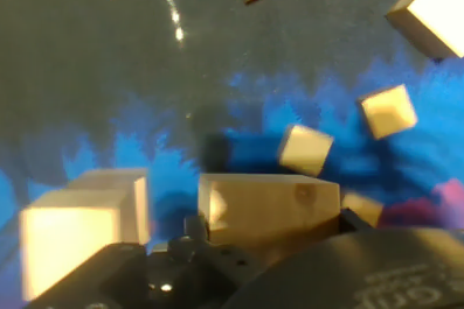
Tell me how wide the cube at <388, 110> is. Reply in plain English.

Around 3.3 cm across.

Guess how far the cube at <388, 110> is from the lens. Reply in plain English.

The cube at <388, 110> sits about 38.5 cm away.

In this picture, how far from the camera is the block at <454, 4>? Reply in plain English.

Roughly 35.7 cm.

